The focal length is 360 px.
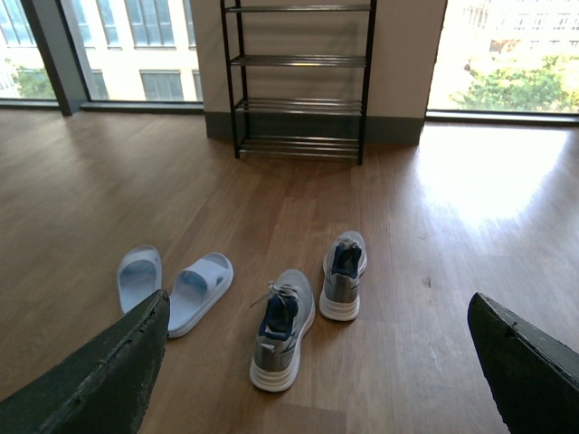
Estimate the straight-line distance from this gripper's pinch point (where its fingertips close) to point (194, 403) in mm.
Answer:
615

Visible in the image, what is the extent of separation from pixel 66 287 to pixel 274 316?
0.55 meters

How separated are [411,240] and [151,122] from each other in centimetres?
151.6

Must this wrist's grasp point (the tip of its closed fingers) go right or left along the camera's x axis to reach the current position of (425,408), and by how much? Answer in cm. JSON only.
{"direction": "right", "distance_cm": 21.9}

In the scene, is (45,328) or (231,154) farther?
(231,154)

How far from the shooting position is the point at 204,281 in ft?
2.56

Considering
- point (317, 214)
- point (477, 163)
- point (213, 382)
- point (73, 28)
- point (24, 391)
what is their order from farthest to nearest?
point (73, 28), point (477, 163), point (317, 214), point (213, 382), point (24, 391)

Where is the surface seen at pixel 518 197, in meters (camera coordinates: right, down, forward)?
(0.756, -0.078, 1.179)

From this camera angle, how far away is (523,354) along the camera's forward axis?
0.257 ft

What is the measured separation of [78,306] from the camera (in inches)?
31.47

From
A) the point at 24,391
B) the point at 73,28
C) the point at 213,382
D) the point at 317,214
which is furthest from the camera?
the point at 73,28

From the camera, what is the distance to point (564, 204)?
1.14 meters

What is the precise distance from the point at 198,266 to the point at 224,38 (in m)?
0.98

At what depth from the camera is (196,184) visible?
127.9 cm

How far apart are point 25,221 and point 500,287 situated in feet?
4.37

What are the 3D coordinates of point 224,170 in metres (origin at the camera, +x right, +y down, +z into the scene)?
(-0.248, -0.194, 1.380)

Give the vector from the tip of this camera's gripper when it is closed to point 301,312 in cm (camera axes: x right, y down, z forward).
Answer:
(1.5, 15.4, 59.6)

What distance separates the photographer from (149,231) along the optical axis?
1.04m

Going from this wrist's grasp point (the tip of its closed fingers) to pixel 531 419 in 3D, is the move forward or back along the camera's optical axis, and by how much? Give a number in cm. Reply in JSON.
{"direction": "back", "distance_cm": 2.3}

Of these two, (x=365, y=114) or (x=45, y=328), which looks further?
(x=365, y=114)

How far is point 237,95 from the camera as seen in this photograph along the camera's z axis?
1.55m

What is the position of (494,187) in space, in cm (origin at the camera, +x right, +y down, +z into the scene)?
(71.0, -11.6, 124.2)

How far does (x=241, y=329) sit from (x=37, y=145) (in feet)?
4.93

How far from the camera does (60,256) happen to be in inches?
37.28

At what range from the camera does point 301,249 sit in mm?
957

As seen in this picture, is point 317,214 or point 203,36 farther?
point 203,36

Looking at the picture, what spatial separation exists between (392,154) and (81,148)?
1.36 metres
